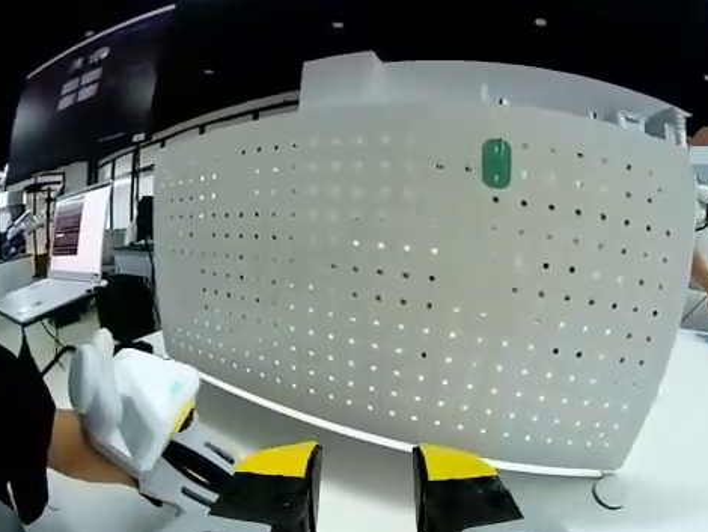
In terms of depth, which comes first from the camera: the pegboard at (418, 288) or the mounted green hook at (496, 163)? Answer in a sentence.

That would be the mounted green hook.

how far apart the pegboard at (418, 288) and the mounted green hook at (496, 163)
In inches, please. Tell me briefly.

~5.3 inches

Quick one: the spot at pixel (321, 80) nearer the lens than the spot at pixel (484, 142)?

No

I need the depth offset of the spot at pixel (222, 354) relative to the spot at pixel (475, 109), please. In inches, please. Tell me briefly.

Around 6.7 inches, I think.

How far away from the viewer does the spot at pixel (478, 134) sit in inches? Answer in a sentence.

The spot at pixel (478, 134) sits about 9.8 inches away.

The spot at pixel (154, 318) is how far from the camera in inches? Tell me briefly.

90.1 inches from the camera.

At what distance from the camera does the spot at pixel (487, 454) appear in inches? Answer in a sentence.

The depth is 11.1 inches.

